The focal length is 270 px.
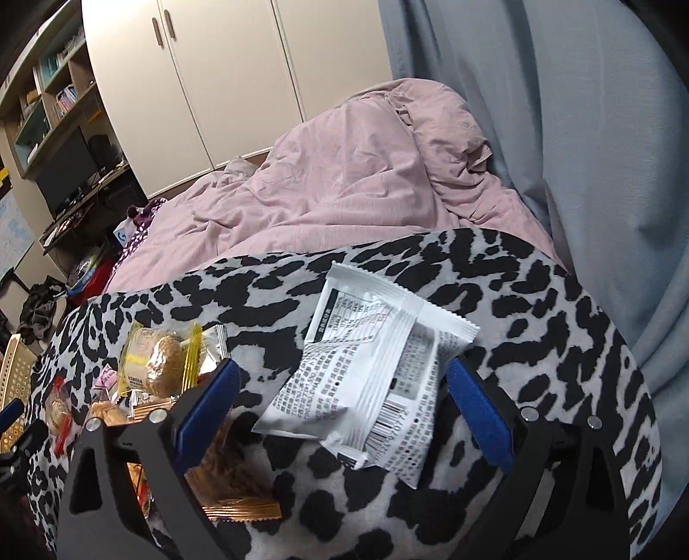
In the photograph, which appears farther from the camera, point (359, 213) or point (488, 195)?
point (488, 195)

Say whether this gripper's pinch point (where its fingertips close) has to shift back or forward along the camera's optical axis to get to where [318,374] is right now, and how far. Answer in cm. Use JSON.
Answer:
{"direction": "back", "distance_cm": 2.9}

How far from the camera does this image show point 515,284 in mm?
155

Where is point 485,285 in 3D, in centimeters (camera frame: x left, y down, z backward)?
(-9.4, 0.1, -15.8)

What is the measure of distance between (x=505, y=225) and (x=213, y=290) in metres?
0.512

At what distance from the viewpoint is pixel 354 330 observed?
11.7 centimetres

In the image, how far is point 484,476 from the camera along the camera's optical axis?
87 mm

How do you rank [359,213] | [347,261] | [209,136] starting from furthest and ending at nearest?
[209,136], [359,213], [347,261]

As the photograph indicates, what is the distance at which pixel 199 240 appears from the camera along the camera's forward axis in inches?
20.58

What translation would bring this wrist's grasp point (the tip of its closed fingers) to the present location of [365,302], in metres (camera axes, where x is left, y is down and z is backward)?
(-0.010, -0.028, -0.002)

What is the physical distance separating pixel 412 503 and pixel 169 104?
4.397 ft

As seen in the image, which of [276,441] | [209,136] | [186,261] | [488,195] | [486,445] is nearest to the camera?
[486,445]

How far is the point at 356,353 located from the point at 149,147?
4.494 ft

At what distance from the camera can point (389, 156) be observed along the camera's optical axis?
1.719ft

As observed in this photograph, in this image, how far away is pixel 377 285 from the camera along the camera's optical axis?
5.37 inches

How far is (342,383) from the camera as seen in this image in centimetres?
9.6

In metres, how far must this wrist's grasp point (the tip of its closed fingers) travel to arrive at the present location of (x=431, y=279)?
0.079

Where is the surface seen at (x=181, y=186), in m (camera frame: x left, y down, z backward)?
(0.789, -0.477, -1.051)

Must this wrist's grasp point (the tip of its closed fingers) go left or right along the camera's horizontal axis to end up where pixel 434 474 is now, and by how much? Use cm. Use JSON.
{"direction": "right", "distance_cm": 4.1}

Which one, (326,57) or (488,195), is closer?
(488,195)

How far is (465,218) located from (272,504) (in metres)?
0.632

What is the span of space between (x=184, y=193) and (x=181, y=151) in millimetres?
264

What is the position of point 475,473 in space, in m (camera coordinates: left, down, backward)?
(-0.062, 0.088, -0.089)

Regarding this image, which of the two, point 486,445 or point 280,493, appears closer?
point 486,445

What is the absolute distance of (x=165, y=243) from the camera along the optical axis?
1.886 feet

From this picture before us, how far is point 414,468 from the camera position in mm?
85

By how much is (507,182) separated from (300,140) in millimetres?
548
